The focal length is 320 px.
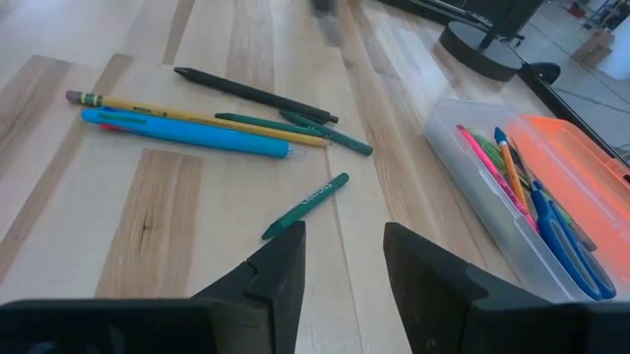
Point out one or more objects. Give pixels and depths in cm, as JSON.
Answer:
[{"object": "yellow pencil", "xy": [198, 118], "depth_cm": 23.6}, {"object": "black pen", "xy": [257, 93], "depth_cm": 27.8}, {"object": "green crayon", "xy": [306, 206], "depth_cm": 21.9}]

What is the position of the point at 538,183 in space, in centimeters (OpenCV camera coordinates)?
(22.4, 0.3, 32.0)

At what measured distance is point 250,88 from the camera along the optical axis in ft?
0.913

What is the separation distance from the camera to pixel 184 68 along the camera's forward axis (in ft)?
0.877

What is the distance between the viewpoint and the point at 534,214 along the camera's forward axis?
0.285 meters

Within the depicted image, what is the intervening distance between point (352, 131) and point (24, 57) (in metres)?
0.256

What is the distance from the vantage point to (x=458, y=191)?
0.981 ft

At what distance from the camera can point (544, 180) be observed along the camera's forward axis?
0.338m

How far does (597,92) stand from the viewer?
3641 mm

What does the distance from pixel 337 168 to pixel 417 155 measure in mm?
100

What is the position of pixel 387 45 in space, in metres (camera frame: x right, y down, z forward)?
(0.107, -0.200, 0.477)

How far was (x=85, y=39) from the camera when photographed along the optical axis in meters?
0.258

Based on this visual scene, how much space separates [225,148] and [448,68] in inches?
16.49

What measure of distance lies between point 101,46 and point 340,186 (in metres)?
0.225

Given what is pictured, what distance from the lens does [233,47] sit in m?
0.327

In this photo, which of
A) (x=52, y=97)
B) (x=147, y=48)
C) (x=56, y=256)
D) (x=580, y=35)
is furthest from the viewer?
(x=580, y=35)

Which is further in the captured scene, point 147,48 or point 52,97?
point 147,48

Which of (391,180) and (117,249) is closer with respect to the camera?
(117,249)
